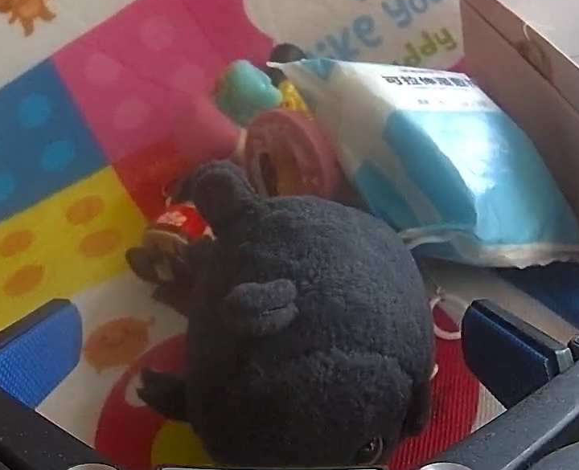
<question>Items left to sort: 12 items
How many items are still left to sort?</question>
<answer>There are 12 items left to sort.</answer>
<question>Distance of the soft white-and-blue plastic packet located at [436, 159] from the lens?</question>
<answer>19 cm</answer>
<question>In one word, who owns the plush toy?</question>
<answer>Unknown</answer>
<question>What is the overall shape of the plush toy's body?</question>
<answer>Its body is rounded, like a plump ball or egg.</answer>
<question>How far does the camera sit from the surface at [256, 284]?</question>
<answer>14 cm</answer>
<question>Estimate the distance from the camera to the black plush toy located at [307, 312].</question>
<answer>14 cm</answer>
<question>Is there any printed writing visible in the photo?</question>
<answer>Yes, there is printed writing in view.</answer>
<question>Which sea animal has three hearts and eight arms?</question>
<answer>The octopus has three hearts and eight arms.</answer>
